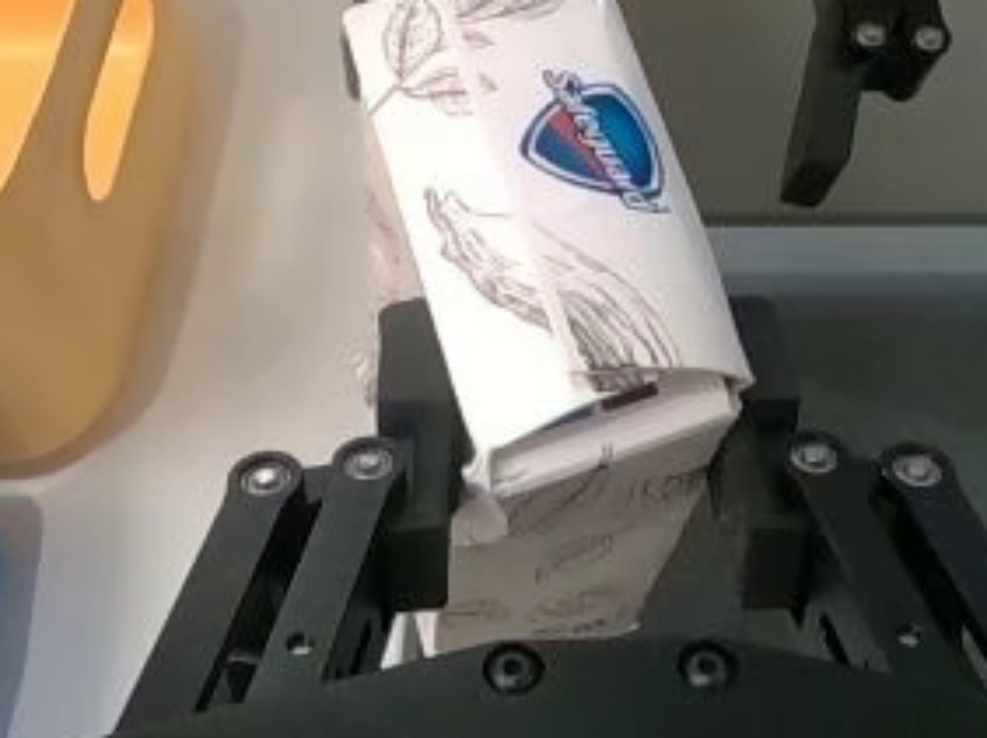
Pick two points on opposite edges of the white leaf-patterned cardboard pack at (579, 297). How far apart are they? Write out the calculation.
Actual span ~ 3.4 cm
Endpoints: (436, 316), (717, 280)
Apparent span = sqrt((717 - 436)**2 + (316 - 280)**2) = 283 px
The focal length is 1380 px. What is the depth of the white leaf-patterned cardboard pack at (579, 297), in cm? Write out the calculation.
Depth = focal length * actual span / apparent span = 1380 * 3.4 / 283 = 16.6 cm
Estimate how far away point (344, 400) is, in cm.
42.2
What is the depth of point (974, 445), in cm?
127.4
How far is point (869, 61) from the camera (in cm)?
22.9
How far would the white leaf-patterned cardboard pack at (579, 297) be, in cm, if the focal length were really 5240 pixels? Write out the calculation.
Depth = focal length * actual span / apparent span = 5240 * 3.4 / 283 = 63.0 cm
